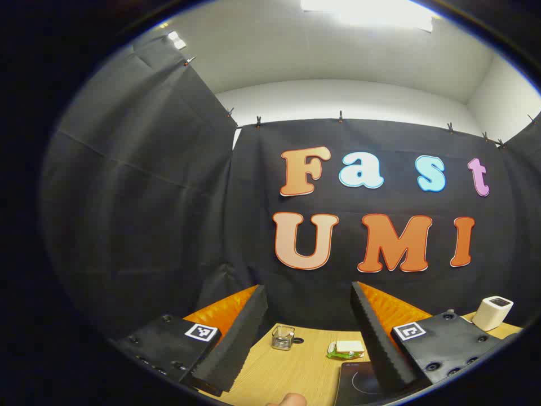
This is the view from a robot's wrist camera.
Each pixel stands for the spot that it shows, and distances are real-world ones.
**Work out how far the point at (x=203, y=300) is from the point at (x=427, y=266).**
That's roughly 113.1 centimeters.

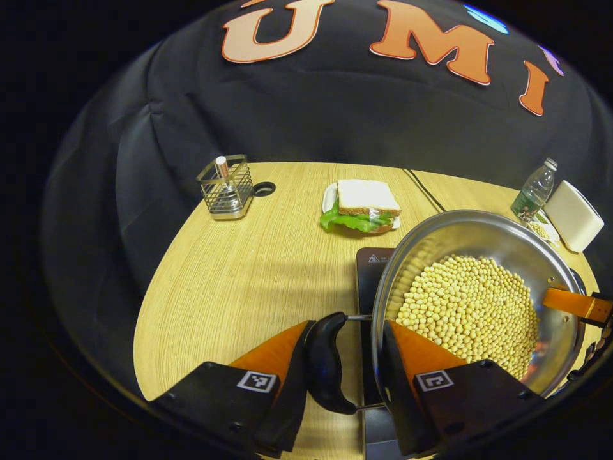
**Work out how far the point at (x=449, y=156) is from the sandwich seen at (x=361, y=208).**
That's roughly 39.3 centimeters.

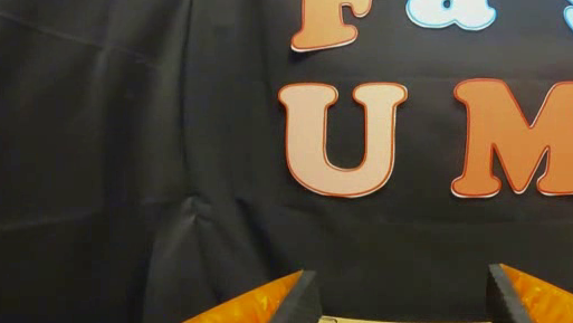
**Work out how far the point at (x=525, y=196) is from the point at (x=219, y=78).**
That's roughly 89.1 centimeters.

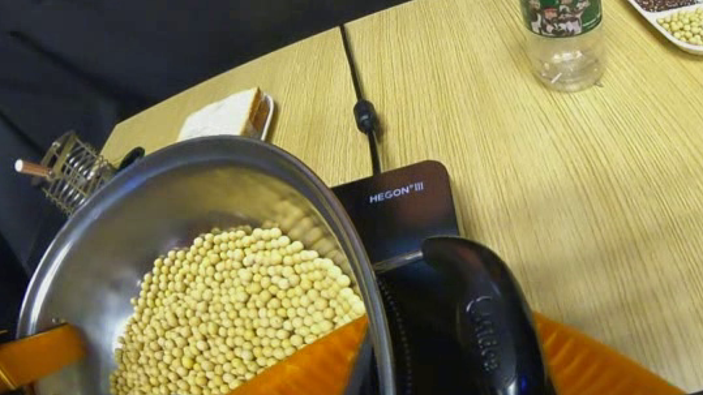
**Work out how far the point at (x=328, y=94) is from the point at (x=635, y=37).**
That's roughly 31.5 centimeters.

